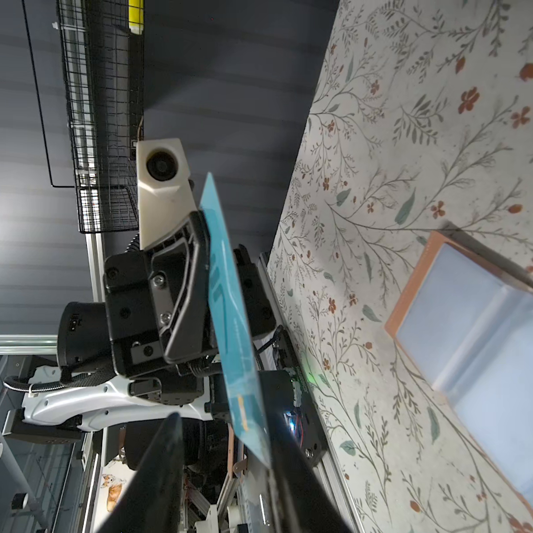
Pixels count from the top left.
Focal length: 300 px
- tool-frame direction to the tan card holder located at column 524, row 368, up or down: down
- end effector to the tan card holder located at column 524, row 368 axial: 7 cm
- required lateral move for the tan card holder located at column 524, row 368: right
